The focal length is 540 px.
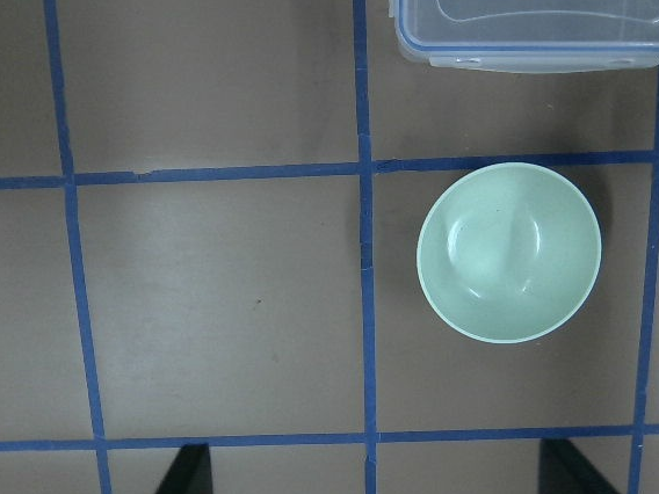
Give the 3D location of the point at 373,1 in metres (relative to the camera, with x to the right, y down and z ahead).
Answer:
(0.034, -0.190, 0.421)

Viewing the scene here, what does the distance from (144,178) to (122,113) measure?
0.177 feet

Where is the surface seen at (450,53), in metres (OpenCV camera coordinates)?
(0.078, -0.125, 0.350)

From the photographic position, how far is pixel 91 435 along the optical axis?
485 millimetres

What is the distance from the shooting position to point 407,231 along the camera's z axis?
0.449 meters

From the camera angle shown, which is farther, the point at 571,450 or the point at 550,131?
the point at 550,131

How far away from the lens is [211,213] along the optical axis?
1.476 feet

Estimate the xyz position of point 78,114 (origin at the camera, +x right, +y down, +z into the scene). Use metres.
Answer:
(-0.203, -0.108, 0.440)

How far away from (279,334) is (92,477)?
0.223 meters

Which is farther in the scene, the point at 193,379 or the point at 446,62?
the point at 193,379

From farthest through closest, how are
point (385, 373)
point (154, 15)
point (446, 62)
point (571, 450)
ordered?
point (385, 373) → point (154, 15) → point (446, 62) → point (571, 450)

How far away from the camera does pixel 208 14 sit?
1.396 ft

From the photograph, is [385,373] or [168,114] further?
[385,373]

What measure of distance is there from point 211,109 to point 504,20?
0.227 metres

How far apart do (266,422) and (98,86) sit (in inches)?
12.47

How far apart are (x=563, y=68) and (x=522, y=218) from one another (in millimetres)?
117

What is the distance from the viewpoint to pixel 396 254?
453mm

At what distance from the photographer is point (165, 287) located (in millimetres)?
461

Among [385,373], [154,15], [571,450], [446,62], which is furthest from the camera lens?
[385,373]

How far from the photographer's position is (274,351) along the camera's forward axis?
46.8 centimetres

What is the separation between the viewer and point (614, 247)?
44.7 cm

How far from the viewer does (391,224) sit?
449 mm

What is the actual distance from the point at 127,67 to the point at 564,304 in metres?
0.389
